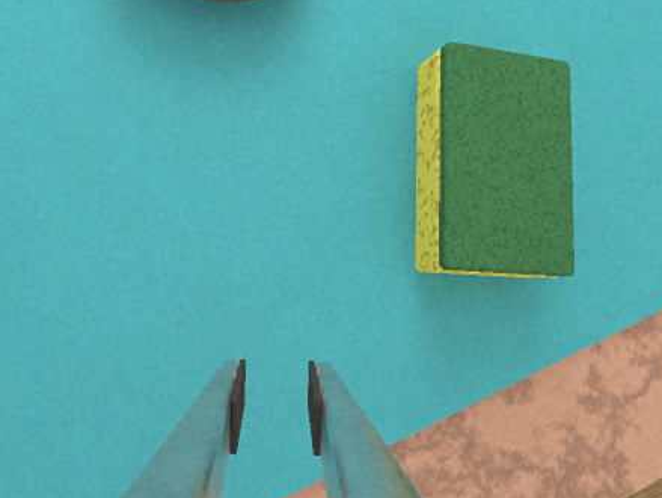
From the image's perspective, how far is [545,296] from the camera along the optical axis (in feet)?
0.844

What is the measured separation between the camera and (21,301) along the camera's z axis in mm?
186

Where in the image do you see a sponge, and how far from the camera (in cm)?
(493,165), 22.3 cm

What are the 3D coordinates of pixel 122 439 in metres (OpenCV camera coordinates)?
(-0.075, 0.068, 0.193)

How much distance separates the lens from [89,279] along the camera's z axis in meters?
0.194

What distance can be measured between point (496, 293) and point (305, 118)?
0.113m

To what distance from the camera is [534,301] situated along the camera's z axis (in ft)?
0.838

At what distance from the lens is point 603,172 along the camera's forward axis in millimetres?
274

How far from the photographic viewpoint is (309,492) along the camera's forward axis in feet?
0.710

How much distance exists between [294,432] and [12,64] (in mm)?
173

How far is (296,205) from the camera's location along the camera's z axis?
0.222 metres

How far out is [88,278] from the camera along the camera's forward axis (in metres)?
0.193

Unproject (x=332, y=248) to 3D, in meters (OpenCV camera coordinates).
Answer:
(0.000, 0.000, 0.225)
